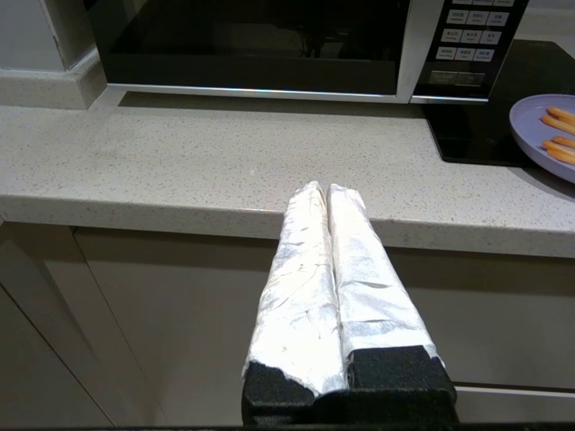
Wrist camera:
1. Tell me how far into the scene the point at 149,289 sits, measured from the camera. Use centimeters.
49.0
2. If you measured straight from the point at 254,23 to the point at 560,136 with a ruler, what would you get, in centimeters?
39.0
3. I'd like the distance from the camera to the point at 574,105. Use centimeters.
49.0
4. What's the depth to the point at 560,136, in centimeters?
46.7
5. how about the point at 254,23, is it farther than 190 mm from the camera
yes
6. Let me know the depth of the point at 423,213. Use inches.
14.6
